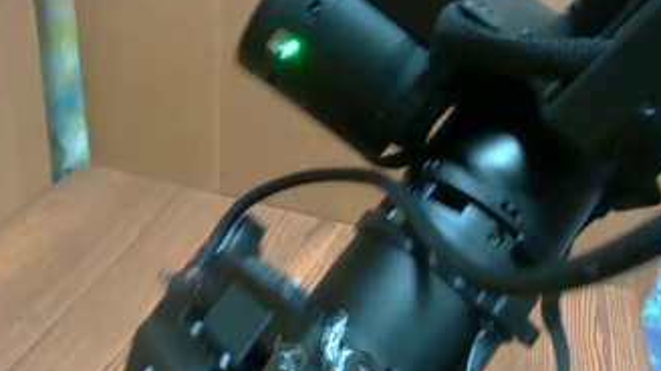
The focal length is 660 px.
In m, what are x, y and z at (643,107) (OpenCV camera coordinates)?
(0.075, -0.019, 0.154)

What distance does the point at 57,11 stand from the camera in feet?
2.808

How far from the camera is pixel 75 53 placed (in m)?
0.904

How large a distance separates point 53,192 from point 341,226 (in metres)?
0.404

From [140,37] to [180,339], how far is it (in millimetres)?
759

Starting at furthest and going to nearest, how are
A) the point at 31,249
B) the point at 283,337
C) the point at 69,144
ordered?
1. the point at 69,144
2. the point at 31,249
3. the point at 283,337

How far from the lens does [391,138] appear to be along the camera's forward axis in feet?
0.645

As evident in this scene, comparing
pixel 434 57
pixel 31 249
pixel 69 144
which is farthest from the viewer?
pixel 69 144

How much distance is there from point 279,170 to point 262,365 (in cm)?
74.2

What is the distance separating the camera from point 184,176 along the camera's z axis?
95.7 centimetres

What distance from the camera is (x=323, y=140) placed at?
85.6 centimetres

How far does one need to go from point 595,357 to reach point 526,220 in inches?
24.65

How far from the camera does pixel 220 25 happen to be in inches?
32.20

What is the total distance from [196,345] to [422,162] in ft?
0.279

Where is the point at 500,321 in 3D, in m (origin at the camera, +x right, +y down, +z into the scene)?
(0.047, 0.037, 0.181)

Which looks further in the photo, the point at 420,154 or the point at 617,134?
the point at 420,154

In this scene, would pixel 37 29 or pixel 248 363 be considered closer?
pixel 248 363

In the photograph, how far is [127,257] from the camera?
2.671 feet

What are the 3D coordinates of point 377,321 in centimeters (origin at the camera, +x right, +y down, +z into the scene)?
(1.3, 3.6, 17.7)

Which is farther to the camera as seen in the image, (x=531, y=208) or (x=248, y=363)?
(x=531, y=208)

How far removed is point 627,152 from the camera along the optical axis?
16.5 centimetres

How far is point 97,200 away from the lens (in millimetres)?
910

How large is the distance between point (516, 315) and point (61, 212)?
2.648ft
